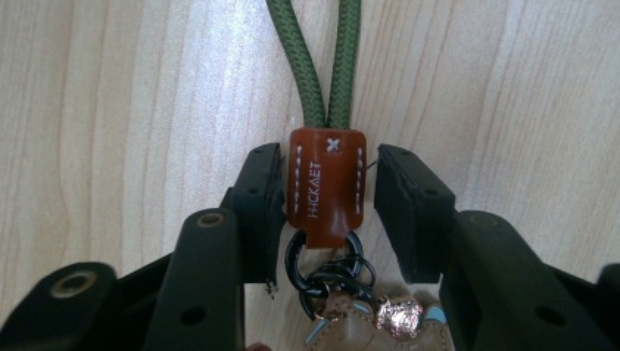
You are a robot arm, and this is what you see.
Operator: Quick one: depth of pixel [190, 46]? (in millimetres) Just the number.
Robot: 107
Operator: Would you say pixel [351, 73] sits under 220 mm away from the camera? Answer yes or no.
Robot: yes
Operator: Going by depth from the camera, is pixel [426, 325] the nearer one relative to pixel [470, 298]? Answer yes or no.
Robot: no
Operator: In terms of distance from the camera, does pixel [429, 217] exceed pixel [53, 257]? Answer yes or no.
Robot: no
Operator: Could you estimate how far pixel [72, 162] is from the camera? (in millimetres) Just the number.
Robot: 111
